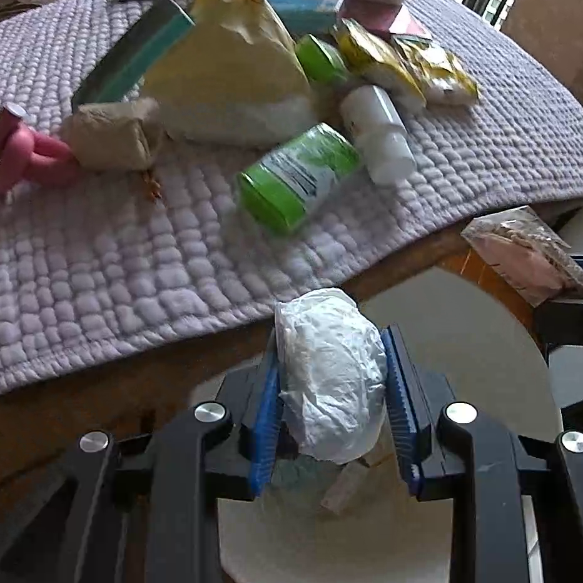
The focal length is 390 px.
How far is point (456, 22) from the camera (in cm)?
39.2
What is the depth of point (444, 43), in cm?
33.8
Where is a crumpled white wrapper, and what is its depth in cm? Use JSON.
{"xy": [329, 367], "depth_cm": 9.1}
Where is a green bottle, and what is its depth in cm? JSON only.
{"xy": [299, 176], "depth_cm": 17.1}
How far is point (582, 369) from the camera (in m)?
0.818
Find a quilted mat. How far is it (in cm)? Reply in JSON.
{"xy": [24, 279], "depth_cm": 13.3}
